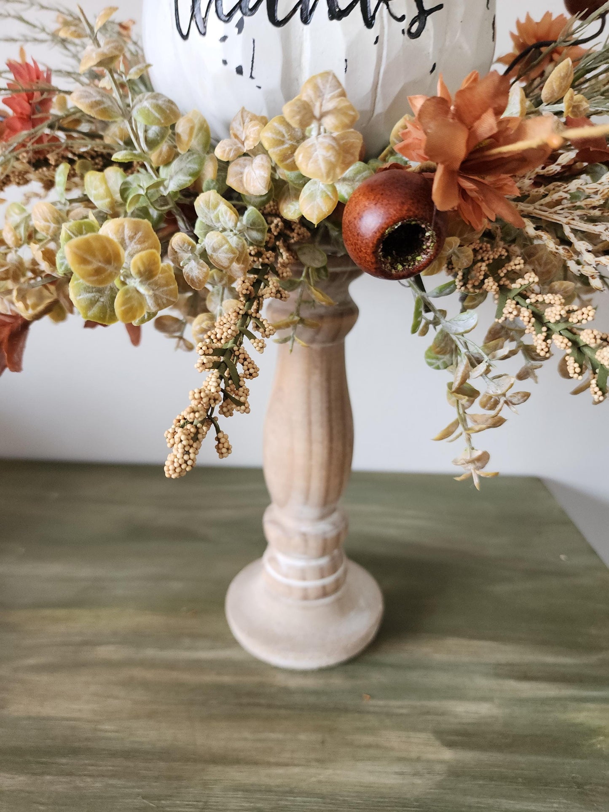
The camera is separated from the candlestick base near (304, 620) by 57.3 centimetres.
In camera coordinates, the eucalyptus sprig near (464, 373) has a depth of 39.5 centimetres.
In camera coordinates, the wooden pomegranate ornament near (393, 225) has a depth of 33.0 centimetres.
